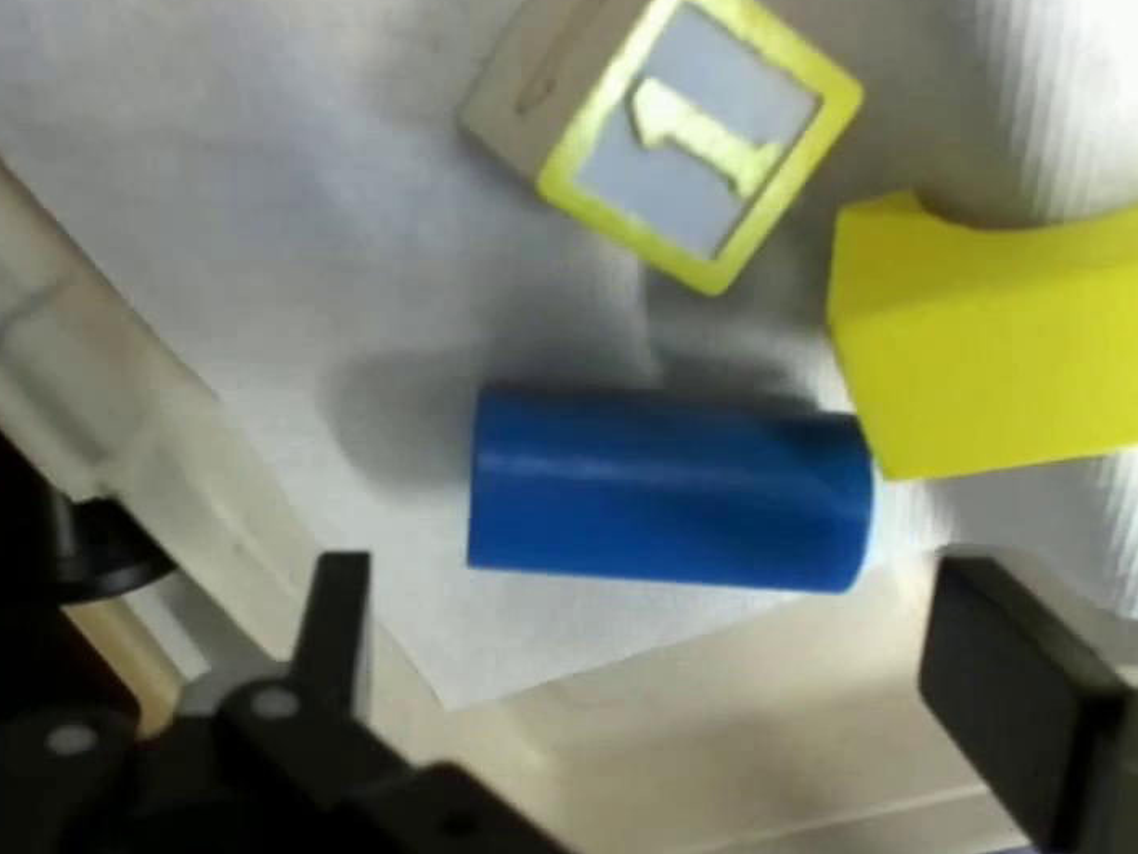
**If the camera turned toward the takeaway pack and badly overshot, from which edge of the view would the takeaway pack leave, left or right?**
left

**Ranked by vertical place in the image, with rank 1 nearest the top edge, which of the takeaway pack or the yellow arch block at (1137, 320) has the higher-numbered rank?**
the takeaway pack

**When the takeaway pack is dragged toward the photo's centre, which side of it leads, right or left?**
left

**If the robot collected items in top-down order as shown in the photo, which of the takeaway pack or the yellow arch block at (1137, 320) would be collected earlier?**
the yellow arch block

**To tow the yellow arch block at (1137, 320) further from the centre of the photo, which side of it should the rope be tied to, right or left?**
right

**If the gripper always grabs whichever remaining object is closest to the camera, would it grab the takeaway pack later than the yellow arch block at (1137, 320)?**
yes

